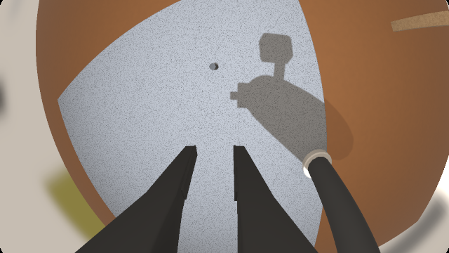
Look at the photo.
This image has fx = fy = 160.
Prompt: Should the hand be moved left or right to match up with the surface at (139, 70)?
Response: left

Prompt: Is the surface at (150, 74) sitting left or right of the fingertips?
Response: left

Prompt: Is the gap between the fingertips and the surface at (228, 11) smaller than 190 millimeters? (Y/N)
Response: N

